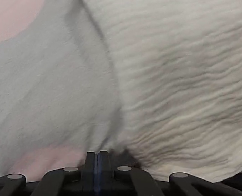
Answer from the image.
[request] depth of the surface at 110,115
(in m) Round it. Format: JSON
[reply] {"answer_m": 0.17}
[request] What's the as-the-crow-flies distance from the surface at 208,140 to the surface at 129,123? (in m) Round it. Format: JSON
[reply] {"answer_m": 0.06}
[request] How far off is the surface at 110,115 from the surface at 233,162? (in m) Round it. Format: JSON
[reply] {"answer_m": 0.11}
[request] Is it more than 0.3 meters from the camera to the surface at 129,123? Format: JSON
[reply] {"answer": false}
